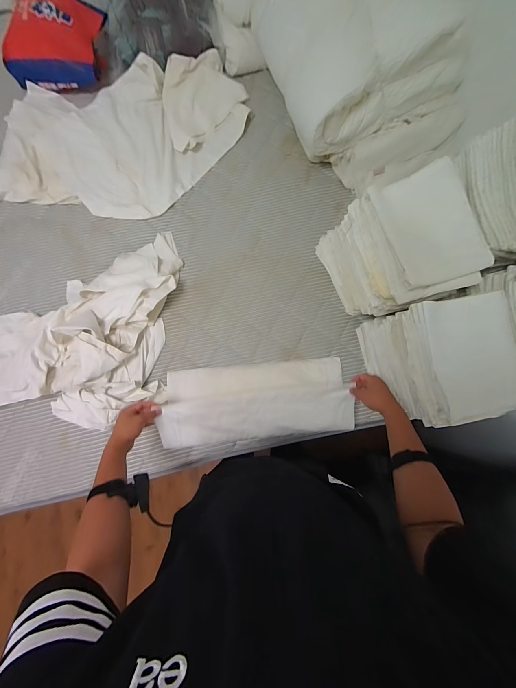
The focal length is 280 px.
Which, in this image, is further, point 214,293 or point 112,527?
point 214,293

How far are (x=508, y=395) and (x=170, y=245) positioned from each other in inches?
40.07

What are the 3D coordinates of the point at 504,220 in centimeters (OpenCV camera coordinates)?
(52.8, -26.4, 59.1)

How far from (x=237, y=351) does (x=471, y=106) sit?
97.6 cm

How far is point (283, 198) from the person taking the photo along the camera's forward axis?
0.970 meters

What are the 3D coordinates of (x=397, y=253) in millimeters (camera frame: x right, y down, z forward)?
(313, -203, 620)

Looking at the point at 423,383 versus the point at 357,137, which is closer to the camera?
the point at 423,383

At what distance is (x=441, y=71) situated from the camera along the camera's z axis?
739 mm

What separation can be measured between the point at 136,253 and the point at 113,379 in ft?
1.350

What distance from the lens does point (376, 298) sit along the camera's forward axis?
2.307 ft

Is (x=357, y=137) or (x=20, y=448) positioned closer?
(x=20, y=448)

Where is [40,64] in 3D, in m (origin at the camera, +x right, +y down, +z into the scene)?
(-0.735, -0.947, 0.934)

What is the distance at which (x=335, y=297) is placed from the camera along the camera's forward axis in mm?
906

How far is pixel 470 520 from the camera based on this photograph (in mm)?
1071

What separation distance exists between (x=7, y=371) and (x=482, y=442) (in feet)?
5.307

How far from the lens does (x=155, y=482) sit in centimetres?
135.7

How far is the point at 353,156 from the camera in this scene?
88.9cm

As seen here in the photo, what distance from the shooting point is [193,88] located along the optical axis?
39.44 inches

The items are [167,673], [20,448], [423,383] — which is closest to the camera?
[167,673]

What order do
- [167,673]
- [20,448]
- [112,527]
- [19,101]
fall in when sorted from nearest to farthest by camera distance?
[167,673] < [112,527] < [20,448] < [19,101]

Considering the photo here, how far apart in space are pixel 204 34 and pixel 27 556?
229.1 cm

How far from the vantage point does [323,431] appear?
81.3 centimetres

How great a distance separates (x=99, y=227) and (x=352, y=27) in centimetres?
90.3
